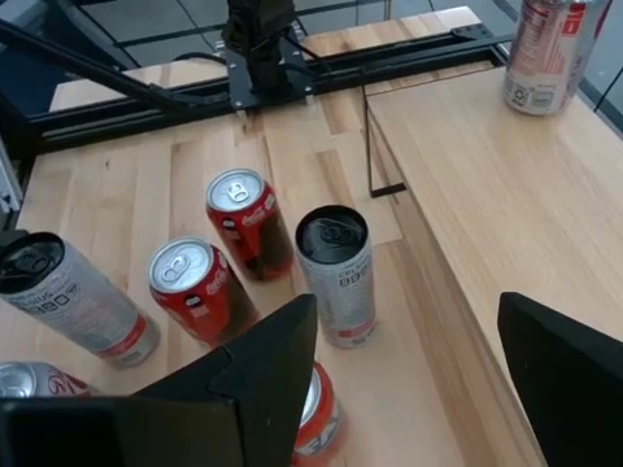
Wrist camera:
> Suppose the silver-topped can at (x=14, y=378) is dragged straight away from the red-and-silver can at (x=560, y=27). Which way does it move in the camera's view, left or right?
left
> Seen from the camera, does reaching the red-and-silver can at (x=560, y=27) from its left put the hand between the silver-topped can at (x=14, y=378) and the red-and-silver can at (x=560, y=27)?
yes
